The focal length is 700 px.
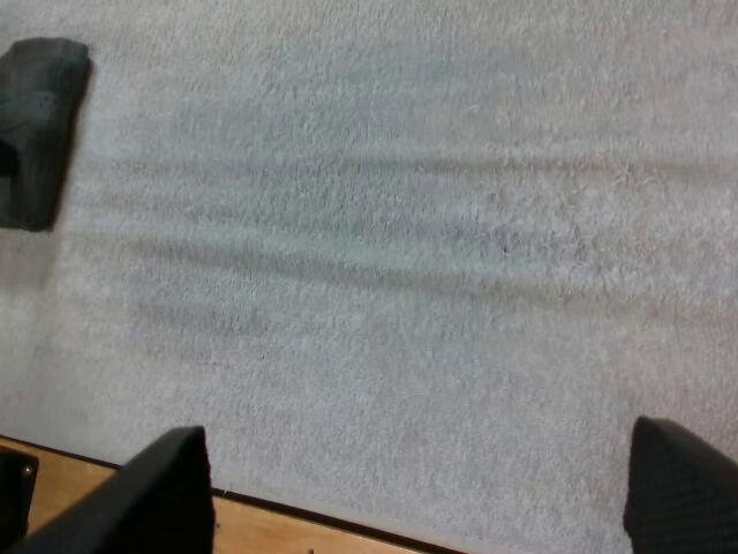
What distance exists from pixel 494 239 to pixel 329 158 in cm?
12.4

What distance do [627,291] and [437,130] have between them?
14.2 centimetres

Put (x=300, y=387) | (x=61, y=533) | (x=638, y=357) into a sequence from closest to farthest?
(x=61, y=533), (x=638, y=357), (x=300, y=387)

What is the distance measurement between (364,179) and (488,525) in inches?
8.14

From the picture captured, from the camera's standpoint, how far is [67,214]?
54.0 cm

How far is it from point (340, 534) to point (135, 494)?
1.044 feet

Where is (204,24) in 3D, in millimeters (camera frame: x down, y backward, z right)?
(-191, -513, -125)

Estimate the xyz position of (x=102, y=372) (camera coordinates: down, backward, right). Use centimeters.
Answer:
(5.9, -49.0, -19.1)

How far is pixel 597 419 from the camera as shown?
1.100ft

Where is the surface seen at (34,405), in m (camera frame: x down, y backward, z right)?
(0.086, -0.515, -0.250)

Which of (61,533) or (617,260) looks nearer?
(61,533)

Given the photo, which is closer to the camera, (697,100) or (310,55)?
(697,100)

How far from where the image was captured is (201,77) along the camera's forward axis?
50.4 centimetres

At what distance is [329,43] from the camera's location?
45.6 centimetres

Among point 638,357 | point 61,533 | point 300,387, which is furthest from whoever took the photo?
point 300,387

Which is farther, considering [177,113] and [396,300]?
[177,113]

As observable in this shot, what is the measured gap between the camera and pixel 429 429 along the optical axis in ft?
1.22

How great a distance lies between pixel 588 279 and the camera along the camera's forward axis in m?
0.35

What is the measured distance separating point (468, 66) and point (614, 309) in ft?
0.54

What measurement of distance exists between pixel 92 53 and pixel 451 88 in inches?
12.62

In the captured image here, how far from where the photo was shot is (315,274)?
425 millimetres

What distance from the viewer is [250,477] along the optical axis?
1.368 feet

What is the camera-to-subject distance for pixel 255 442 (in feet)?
1.38
